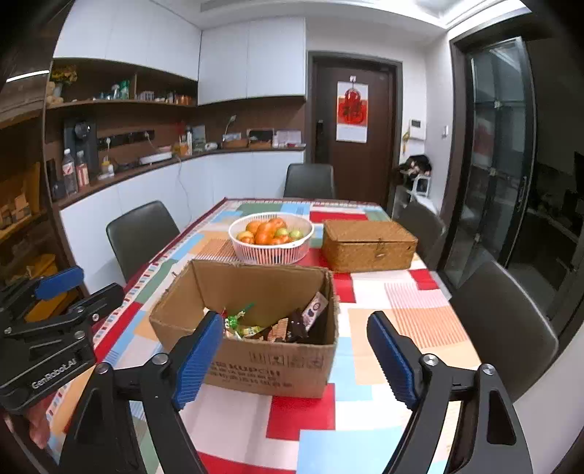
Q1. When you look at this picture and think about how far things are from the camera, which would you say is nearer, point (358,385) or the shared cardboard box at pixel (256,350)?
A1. shared cardboard box at pixel (256,350)

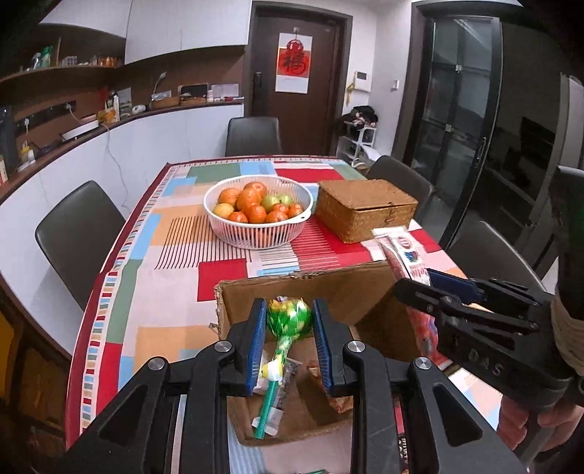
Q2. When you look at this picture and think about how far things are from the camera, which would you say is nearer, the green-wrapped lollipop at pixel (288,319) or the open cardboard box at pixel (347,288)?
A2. green-wrapped lollipop

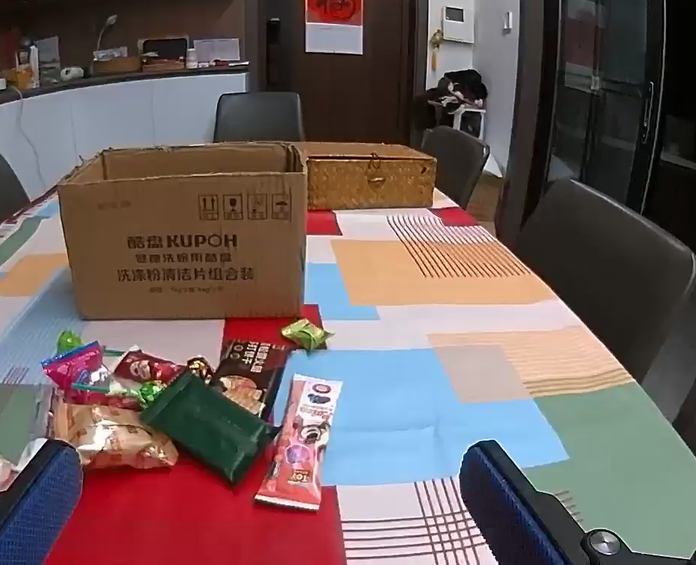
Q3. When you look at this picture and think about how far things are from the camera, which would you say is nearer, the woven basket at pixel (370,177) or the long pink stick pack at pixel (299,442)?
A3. long pink stick pack

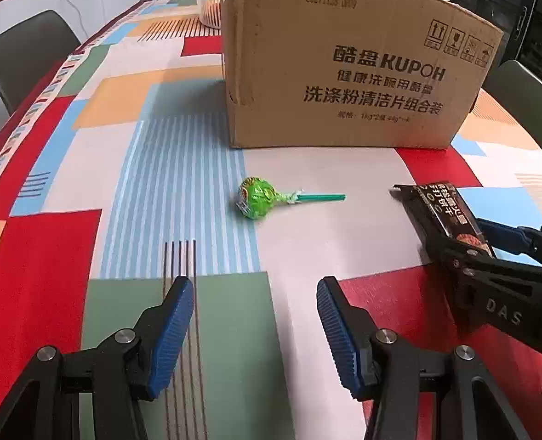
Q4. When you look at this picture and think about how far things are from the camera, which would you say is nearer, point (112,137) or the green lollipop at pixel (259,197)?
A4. green lollipop at pixel (259,197)

